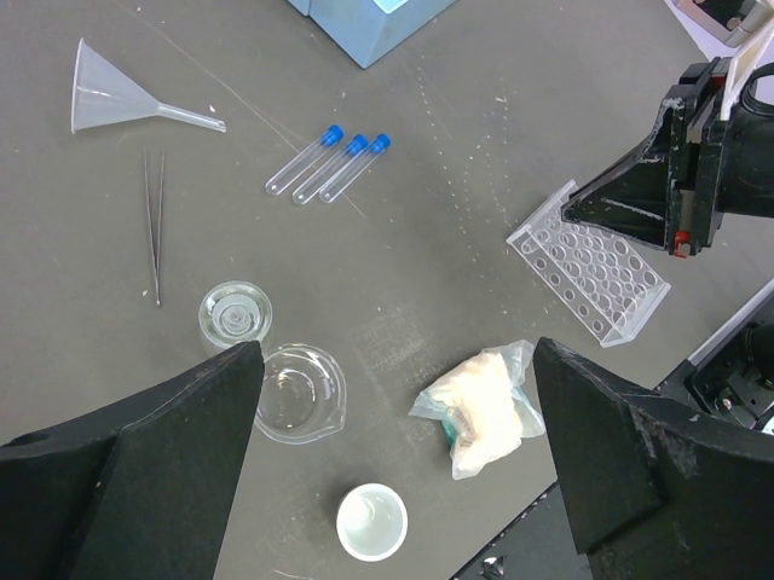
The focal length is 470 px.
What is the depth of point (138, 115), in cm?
34.9
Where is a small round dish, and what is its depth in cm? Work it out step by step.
Location: (302, 404)
Edges: (295, 443), (312, 347)
Size in pixels = √((312 - 295)² + (443 - 347)²) = 97 px
True size ≈ 6.9 cm
Distance = focal length · true size / size in pixels = 470 · 6.9 / 97 = 33.4 cm
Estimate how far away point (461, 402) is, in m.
0.338
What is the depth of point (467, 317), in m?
0.396
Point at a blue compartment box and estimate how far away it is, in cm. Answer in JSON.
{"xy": [367, 27], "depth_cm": 39.2}
